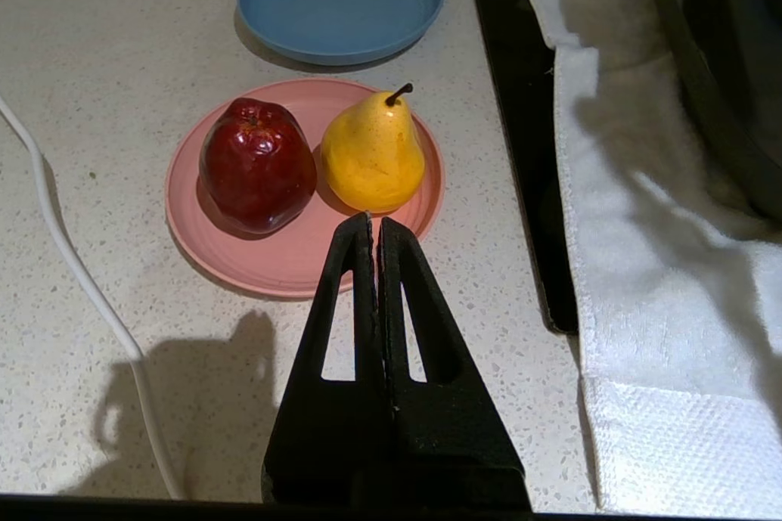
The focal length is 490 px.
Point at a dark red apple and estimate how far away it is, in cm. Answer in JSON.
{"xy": [256, 170], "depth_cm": 28.1}
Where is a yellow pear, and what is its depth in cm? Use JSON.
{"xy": [370, 151], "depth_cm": 29.4}
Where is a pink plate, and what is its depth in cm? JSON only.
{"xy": [270, 265], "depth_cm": 32.6}
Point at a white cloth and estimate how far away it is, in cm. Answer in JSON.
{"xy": [687, 268], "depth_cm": 30.5}
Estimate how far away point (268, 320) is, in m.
0.31
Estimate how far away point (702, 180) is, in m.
0.34
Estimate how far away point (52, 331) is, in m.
0.31
